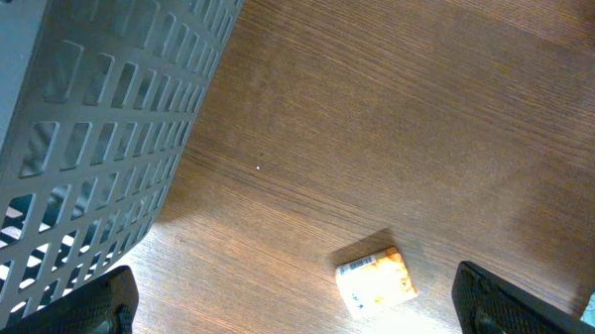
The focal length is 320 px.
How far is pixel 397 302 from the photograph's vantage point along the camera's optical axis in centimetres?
35.3

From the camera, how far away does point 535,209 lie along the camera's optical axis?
35.1 centimetres

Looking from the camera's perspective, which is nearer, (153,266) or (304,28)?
(304,28)

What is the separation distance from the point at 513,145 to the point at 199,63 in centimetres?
33.5

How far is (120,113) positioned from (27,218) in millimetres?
72

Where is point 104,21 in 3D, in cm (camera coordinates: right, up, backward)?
(-8.6, 6.5, -14.3)

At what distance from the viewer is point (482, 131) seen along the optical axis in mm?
349

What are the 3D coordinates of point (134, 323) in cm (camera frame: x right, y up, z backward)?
(-20.8, -20.0, -40.6)

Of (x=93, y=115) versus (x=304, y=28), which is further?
(x=304, y=28)

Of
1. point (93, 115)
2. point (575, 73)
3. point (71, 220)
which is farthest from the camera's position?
point (575, 73)

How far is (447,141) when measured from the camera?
0.352 metres

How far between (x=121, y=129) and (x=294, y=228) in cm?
22.7

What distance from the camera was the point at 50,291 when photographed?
20.6 cm

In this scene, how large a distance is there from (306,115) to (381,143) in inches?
3.49

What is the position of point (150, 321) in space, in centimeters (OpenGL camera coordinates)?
(-18.7, -19.6, -40.4)

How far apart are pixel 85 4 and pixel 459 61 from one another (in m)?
0.341

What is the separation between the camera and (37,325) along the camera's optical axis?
6.4 cm

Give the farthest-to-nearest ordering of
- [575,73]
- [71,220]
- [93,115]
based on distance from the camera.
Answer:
1. [575,73]
2. [71,220]
3. [93,115]

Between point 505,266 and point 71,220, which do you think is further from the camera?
point 505,266

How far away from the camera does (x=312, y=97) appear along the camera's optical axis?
0.361m

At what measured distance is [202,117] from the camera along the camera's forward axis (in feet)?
1.224

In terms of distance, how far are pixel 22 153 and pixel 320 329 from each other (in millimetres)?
355

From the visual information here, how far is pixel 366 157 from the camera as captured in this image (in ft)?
1.186
